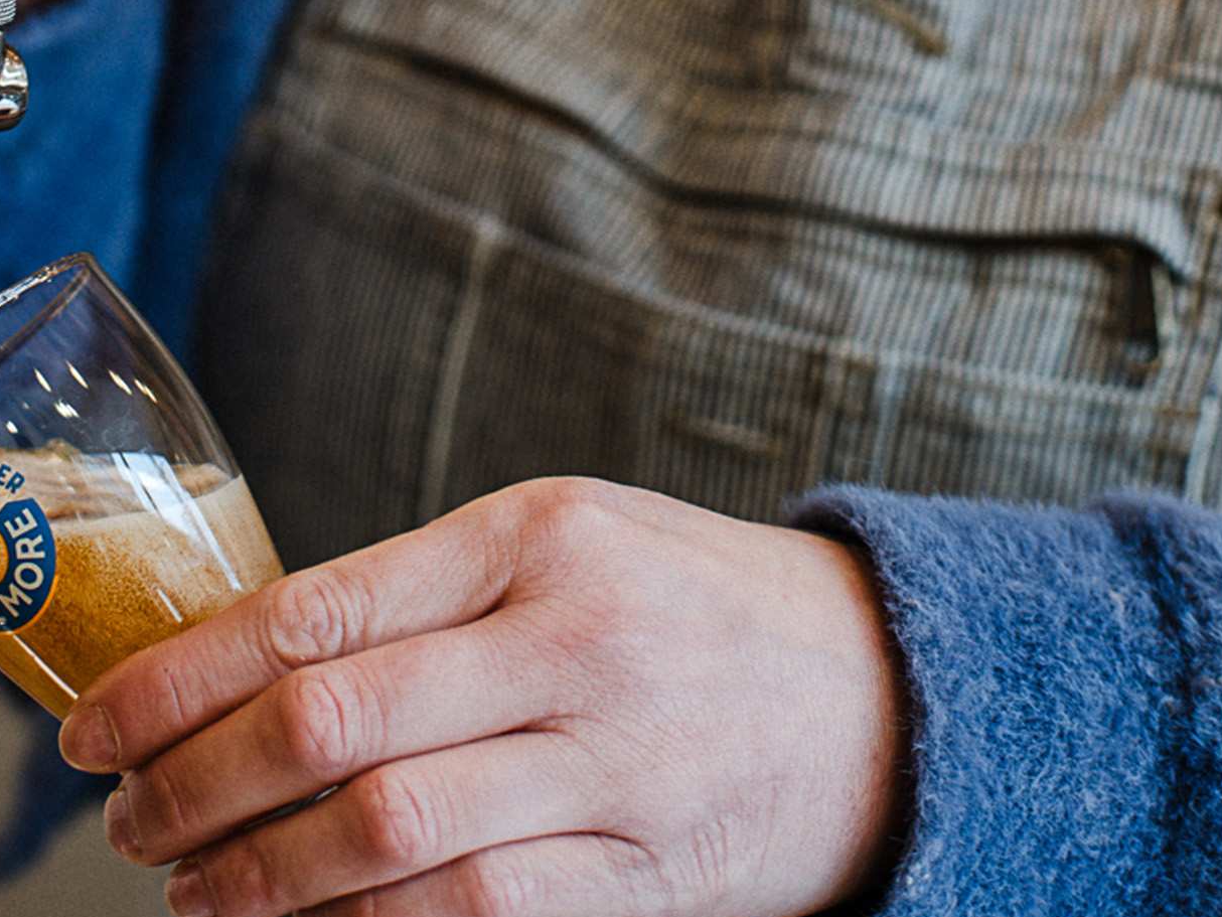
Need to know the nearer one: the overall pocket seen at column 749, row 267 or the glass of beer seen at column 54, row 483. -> the glass of beer
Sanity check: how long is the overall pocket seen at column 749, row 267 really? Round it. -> 22cm
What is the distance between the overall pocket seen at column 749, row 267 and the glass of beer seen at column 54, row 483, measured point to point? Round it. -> 20cm
